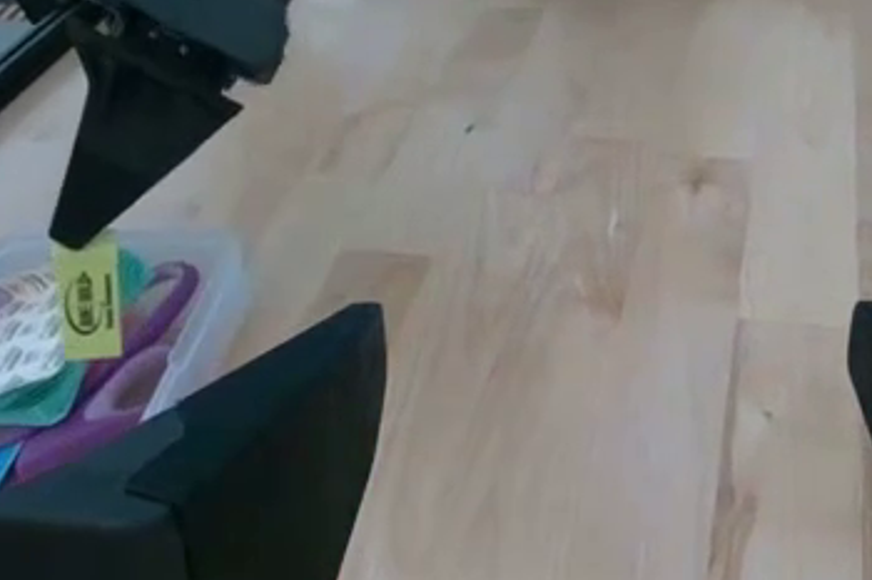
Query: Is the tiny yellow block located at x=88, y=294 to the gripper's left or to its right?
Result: With respect to the fingers, the tiny yellow block located at x=88, y=294 is located on the left.
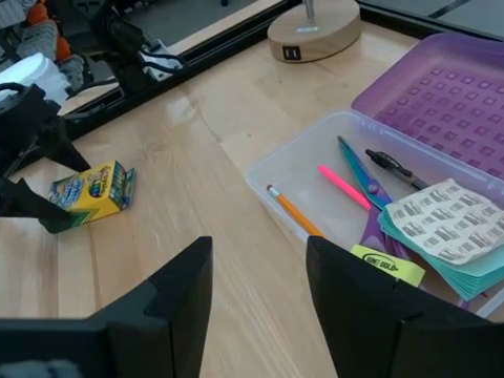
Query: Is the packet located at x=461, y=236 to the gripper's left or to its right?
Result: With respect to the fingers, the packet located at x=461, y=236 is located on the right.
